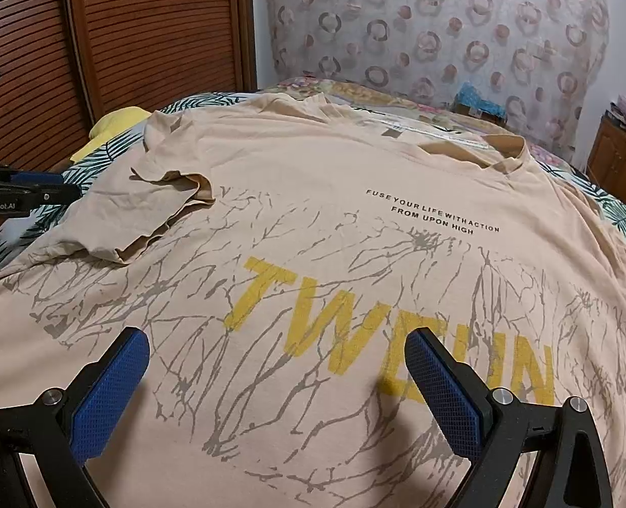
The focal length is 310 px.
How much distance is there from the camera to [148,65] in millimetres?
774

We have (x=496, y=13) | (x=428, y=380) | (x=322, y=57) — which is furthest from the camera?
(x=322, y=57)

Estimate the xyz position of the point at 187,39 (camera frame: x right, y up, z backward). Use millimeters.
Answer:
(-424, 755, -863)

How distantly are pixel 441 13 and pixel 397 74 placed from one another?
0.517 m

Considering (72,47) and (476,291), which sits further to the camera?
(72,47)

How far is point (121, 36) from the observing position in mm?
629

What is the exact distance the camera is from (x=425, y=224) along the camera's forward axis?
24.2 centimetres

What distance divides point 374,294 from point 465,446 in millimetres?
127

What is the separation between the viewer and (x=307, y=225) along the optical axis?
235mm

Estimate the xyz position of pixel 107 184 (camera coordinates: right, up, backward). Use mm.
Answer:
(-197, 67, -255)

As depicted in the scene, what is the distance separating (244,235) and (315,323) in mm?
89

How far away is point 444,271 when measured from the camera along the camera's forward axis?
20.4 cm

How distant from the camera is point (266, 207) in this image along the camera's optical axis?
0.250 meters

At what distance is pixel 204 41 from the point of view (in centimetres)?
93.9

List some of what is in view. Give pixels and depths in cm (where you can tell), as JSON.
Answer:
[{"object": "patterned curtain", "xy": [431, 8], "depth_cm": 133.2}, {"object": "T-shirt", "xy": [330, 302], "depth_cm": 18.7}, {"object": "slatted wooden doors", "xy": [26, 24]}, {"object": "sleeve", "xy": [158, 221], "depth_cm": 22.2}]

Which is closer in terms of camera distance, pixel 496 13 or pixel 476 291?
pixel 476 291

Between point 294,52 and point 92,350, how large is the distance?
223.9 cm

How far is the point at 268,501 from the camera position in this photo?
104 mm
